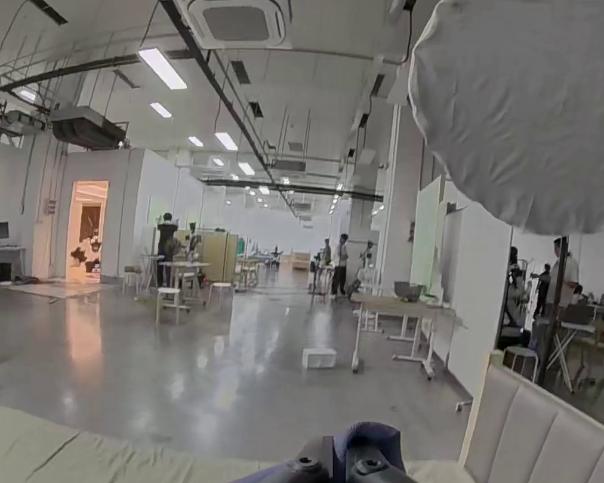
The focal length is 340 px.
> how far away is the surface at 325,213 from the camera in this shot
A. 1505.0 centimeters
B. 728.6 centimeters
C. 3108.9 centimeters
B.
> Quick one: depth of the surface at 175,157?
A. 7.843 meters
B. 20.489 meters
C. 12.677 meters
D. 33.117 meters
A.
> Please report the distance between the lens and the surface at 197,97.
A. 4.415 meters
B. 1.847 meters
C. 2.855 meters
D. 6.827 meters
D.
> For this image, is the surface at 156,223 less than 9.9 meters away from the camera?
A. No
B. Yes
B.
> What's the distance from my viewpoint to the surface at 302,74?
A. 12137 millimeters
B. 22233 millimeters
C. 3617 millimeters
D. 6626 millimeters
D.
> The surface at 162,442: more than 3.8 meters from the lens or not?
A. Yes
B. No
B.
